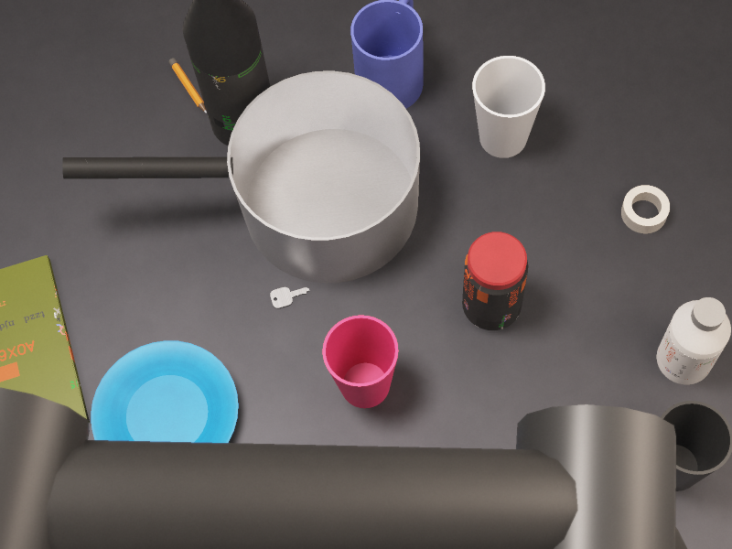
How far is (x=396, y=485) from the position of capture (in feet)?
2.219

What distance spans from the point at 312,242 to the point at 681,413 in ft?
1.302

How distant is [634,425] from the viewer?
2.385ft

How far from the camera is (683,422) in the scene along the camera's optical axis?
123.1 centimetres

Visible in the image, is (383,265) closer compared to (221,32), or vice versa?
(221,32)

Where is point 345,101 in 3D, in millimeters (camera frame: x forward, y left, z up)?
(1392, 23, 191)

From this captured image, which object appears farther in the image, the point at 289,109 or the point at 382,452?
the point at 289,109

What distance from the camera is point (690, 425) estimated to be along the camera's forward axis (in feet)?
4.049

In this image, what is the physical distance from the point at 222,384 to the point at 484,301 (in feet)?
0.937

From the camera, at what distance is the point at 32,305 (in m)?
1.365

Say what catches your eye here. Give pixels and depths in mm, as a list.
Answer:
- cup (361, 359): 1323 mm

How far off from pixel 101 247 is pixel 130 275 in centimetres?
5.0

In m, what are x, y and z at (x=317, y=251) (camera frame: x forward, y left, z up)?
(1.294, 0.049, 0.024)

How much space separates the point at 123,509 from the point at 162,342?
0.721 m

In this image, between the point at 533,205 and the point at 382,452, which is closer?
the point at 382,452

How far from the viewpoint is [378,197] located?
1.409m

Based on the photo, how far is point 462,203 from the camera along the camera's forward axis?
4.612ft

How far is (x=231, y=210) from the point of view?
1.415m
